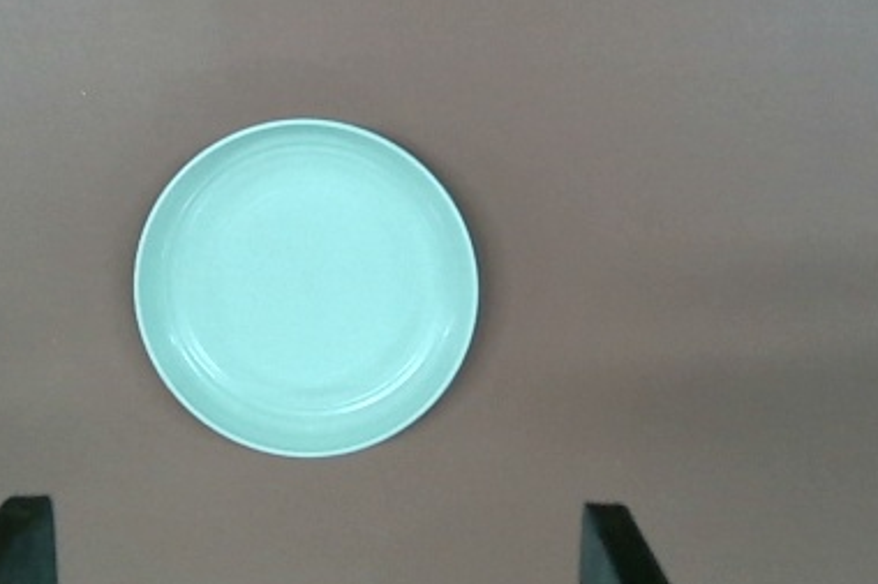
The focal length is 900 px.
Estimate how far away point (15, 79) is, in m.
0.532
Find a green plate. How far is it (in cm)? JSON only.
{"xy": [306, 289], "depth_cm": 53.6}
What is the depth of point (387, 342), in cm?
53.8
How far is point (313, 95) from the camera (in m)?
0.527
